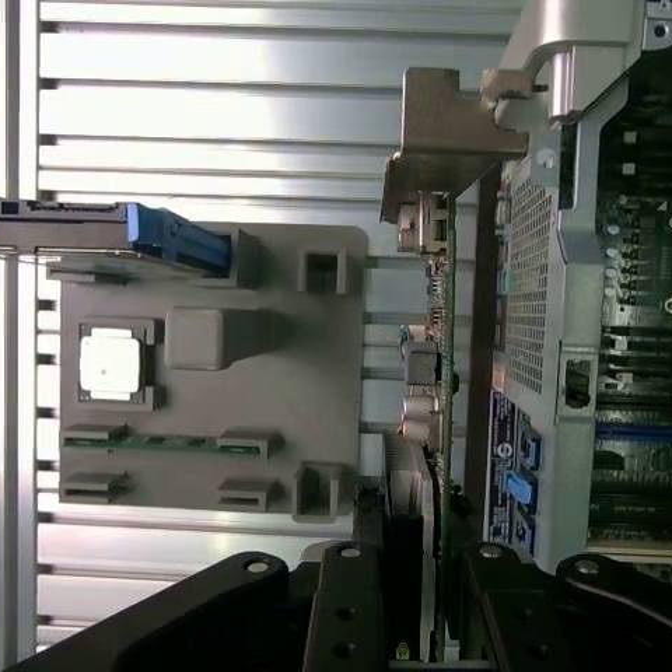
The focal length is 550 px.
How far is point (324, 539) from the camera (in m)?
0.41
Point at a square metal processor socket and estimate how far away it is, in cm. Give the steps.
Pixel: (111, 350)
Opposite edges: (110, 329), (110, 399)
Apparent size = 399 - 329 = 70 px
Actual size ≈ 4.9 cm
Distance = focal length · actual size / apparent size = 550 · 4.9 / 70 = 38.5 cm
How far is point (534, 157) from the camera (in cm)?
23.8
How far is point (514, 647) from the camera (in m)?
0.07
